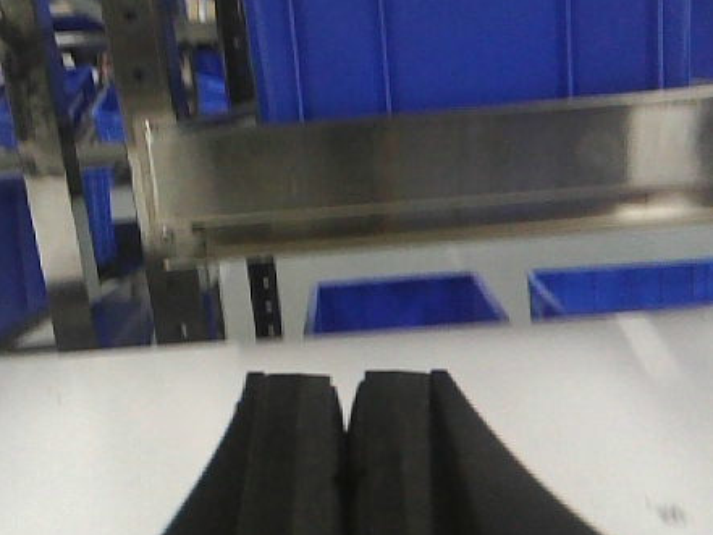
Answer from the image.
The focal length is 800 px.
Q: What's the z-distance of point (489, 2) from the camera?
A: 58.5 cm or so.
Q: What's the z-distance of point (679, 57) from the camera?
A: 60.1 cm or so.
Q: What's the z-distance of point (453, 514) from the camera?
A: 8.5 cm or so.
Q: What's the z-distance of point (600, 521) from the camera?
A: 44.3 cm or so.
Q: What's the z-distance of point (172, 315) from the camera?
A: 78.9 cm or so.
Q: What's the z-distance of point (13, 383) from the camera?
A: 62.7 cm or so.
